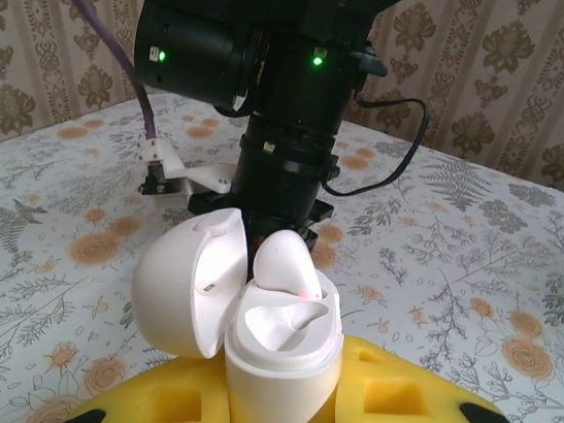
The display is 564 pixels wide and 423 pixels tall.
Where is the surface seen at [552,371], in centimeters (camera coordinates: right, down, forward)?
(22.0, 13.1, 32.7)

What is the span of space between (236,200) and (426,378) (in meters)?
0.201

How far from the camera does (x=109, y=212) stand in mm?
435

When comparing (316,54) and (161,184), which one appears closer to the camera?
(316,54)

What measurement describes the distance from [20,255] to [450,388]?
40.8 cm

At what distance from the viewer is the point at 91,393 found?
0.271 metres

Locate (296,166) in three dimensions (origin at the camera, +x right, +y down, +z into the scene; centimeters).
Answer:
(0.9, -2.7, 24.1)

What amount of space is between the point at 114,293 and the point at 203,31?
23.5 centimetres

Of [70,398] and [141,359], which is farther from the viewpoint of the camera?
[141,359]

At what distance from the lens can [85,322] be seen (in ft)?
1.042

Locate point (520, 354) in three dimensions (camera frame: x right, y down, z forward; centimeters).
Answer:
(20.1, 12.0, 33.9)

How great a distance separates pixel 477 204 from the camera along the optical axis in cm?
52.6

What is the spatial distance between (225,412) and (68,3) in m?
0.688

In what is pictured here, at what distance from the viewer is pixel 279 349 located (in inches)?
2.56

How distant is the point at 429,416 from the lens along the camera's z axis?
5.9 centimetres

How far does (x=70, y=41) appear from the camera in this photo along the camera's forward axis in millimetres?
603

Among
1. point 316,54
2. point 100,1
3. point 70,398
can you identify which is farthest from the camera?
point 100,1

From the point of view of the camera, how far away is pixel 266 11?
21.4 cm

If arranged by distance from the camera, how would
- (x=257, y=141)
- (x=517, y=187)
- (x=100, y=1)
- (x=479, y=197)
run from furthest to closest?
(x=100, y=1) > (x=517, y=187) > (x=479, y=197) > (x=257, y=141)

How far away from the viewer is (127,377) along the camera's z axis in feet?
0.932

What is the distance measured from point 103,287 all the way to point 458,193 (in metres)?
0.451

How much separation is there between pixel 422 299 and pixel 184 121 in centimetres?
45.5

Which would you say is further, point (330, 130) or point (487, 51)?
point (487, 51)
